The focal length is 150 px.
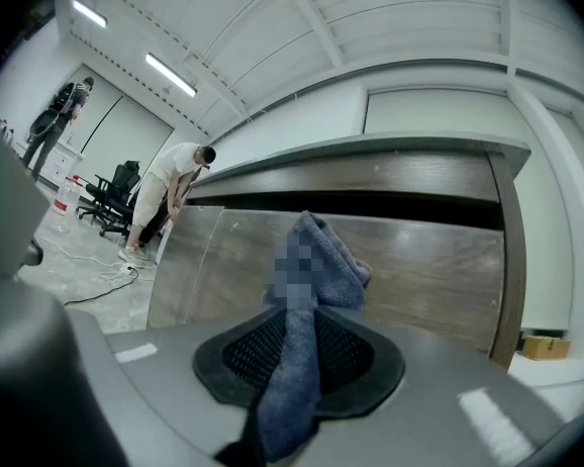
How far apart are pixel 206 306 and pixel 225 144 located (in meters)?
3.178

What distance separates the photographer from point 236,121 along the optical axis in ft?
7.808

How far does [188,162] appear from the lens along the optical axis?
1371mm

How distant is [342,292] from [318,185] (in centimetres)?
11.0

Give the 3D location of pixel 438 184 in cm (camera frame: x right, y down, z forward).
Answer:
(11.3, -3.9, 8.5)

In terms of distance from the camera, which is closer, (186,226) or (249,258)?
(249,258)

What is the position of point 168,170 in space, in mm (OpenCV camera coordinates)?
(-1312, -653, 1307)

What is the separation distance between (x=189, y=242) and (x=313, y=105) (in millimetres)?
1751

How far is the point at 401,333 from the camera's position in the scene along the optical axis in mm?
57

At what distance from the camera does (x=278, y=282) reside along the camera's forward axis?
111mm

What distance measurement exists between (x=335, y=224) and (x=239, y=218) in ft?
0.505

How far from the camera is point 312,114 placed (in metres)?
1.238

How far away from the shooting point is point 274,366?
8.7 centimetres

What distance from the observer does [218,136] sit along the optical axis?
2.934 meters

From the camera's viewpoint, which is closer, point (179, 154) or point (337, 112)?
point (337, 112)

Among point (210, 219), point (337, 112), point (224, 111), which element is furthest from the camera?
point (224, 111)

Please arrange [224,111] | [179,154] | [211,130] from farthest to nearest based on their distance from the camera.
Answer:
[211,130], [224,111], [179,154]

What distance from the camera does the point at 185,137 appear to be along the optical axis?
287.2 cm

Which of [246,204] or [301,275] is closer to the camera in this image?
[301,275]

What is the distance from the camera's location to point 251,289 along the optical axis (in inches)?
6.38

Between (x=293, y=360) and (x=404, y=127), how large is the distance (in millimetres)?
1396

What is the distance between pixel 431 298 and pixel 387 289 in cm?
3.0

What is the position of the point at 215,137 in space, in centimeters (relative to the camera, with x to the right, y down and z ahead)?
(-180.7, -220.3, 302.7)
